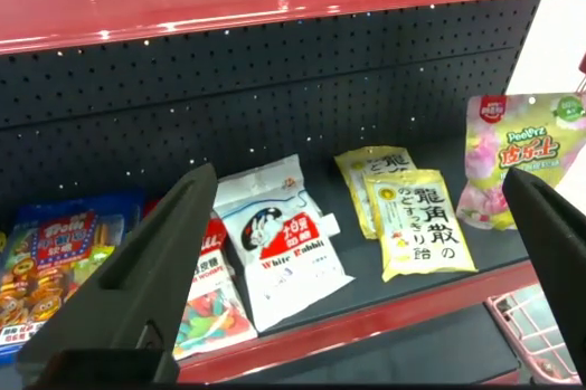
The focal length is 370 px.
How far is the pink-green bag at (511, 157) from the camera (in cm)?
52.6
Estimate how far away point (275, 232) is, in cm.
50.0
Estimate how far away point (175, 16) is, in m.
0.160
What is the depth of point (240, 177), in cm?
54.3
